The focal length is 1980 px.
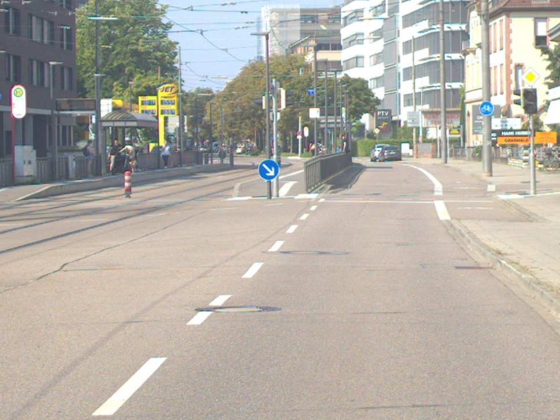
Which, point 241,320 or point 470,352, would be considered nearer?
point 470,352

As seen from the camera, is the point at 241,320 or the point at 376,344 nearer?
the point at 376,344

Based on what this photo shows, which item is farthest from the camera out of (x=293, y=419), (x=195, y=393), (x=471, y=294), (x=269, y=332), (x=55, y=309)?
(x=471, y=294)

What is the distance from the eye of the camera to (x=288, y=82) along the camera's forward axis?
57.5m

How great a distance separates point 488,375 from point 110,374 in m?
2.48

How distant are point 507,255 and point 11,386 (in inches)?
588

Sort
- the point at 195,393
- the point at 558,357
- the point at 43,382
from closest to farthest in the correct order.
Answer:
the point at 195,393 < the point at 43,382 < the point at 558,357

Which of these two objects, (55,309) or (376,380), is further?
(55,309)

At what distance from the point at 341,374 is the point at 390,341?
2120mm

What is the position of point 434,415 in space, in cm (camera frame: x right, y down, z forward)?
(86, 115, 1113)

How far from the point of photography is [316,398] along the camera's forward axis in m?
11.9

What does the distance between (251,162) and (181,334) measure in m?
40.1

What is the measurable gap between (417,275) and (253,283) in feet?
8.55

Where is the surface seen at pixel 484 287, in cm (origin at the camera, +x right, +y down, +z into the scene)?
(220, 84, 2131)

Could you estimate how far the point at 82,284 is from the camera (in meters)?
22.5

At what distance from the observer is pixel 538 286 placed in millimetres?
21468

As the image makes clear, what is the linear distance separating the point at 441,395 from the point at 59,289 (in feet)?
33.1

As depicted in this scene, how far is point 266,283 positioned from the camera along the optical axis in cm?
2149

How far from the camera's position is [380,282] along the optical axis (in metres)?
22.1

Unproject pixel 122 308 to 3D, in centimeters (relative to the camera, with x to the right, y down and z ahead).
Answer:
(-146, 91, 1855)

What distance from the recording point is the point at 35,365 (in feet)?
45.2

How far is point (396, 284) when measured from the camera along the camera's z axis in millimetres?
21665

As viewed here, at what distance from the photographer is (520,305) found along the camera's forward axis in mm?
18949
